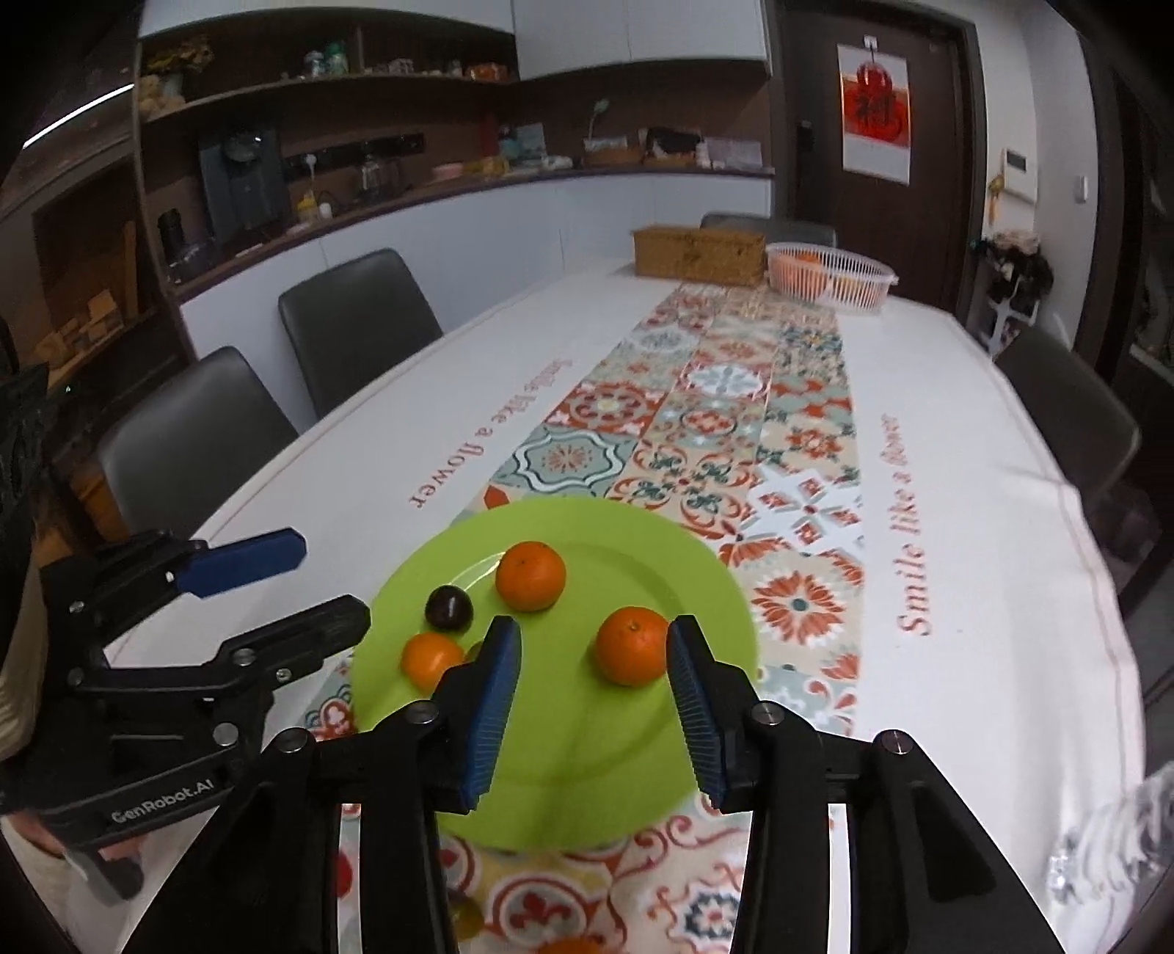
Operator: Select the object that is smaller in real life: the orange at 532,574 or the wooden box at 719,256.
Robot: orange
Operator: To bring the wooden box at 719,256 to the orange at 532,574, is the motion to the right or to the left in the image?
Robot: left
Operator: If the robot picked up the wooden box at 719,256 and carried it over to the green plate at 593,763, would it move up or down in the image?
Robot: down
